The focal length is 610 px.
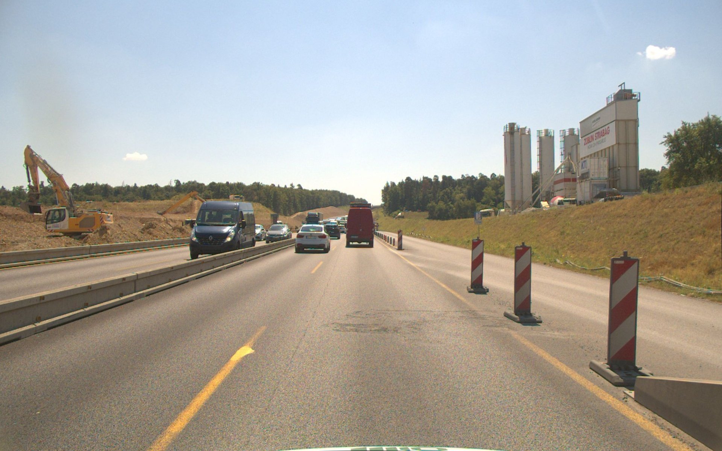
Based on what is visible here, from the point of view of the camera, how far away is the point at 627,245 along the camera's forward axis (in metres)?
27.7

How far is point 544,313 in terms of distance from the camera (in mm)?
10893

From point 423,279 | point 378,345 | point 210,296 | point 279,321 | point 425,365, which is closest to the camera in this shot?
point 425,365

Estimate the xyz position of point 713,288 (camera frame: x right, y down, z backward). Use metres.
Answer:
(8.74, 1.60, -15.29)

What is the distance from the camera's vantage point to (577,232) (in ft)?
117

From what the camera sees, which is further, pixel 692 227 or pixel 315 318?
pixel 692 227

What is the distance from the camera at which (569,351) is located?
24.7 feet

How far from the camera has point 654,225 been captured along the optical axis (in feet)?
91.7

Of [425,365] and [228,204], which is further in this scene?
[228,204]

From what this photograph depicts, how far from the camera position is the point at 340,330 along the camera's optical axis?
893 centimetres

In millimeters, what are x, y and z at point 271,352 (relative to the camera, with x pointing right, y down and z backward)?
(-1141, 1494, -7275)

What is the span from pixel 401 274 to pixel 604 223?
19.4 m

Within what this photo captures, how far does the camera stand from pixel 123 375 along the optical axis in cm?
613

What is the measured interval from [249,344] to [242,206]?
803 inches

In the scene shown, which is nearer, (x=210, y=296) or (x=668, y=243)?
(x=210, y=296)

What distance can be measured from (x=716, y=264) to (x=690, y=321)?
441 inches

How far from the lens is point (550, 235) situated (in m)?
39.8

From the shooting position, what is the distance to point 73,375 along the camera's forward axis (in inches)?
237

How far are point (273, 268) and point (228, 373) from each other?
573 inches

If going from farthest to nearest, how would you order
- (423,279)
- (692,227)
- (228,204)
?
1. (228,204)
2. (692,227)
3. (423,279)

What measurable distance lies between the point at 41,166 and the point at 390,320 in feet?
164

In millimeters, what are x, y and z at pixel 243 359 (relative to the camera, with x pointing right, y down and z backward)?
(-1409, 1501, -6941)

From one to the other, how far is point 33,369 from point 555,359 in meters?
5.73
